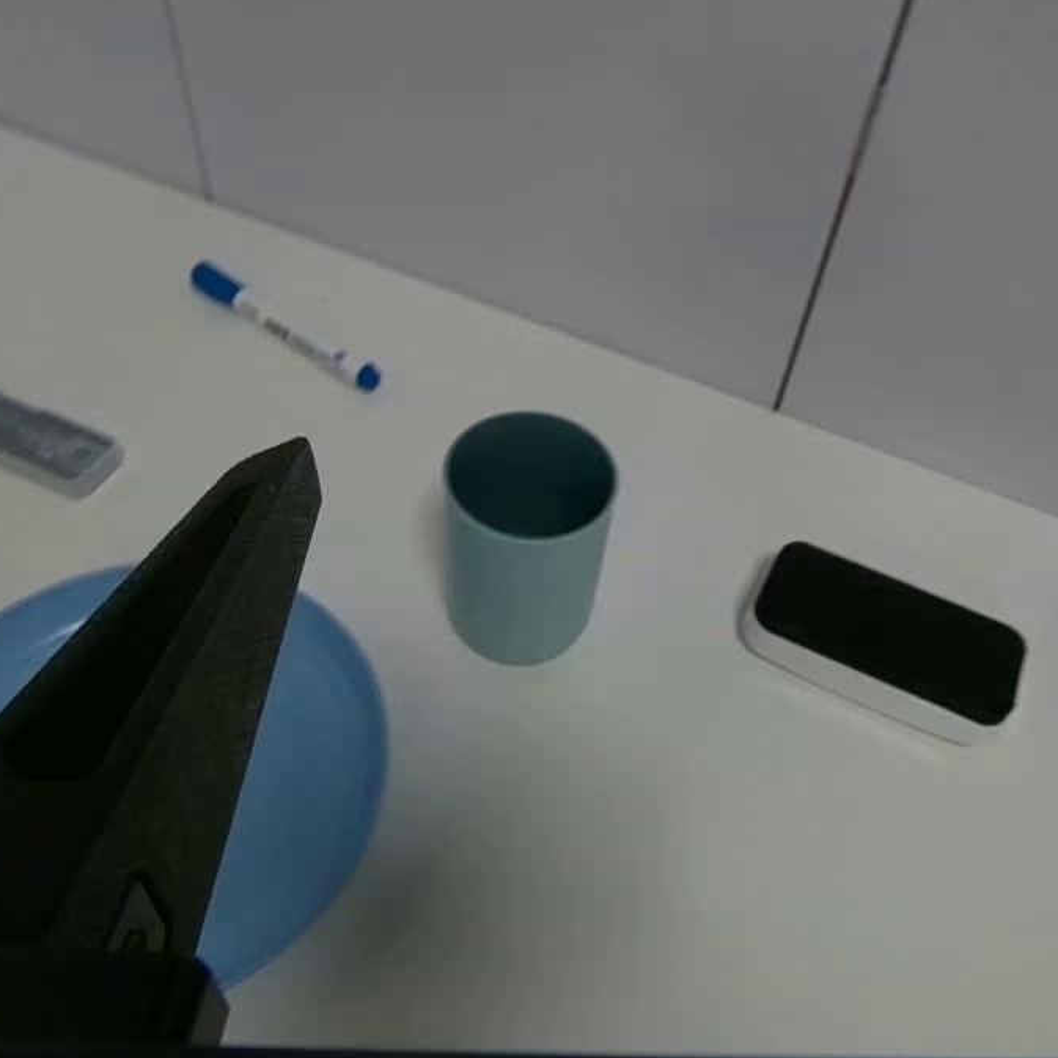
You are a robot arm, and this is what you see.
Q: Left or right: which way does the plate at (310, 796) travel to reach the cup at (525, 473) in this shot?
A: Right.
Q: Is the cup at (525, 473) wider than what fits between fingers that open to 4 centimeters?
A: Yes.
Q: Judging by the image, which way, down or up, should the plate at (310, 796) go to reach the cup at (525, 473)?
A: Up.
